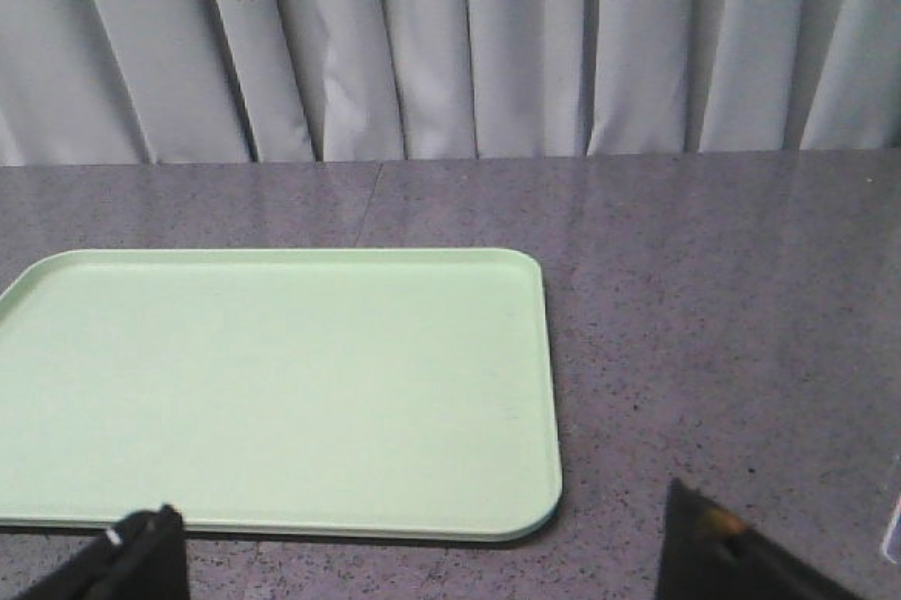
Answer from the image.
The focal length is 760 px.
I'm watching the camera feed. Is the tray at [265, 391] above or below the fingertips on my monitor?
above
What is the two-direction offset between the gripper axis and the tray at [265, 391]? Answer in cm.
8.5 centimeters left / 10.5 centimeters down
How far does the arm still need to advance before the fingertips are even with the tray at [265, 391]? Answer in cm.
30.4 centimeters
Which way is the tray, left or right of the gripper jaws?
left
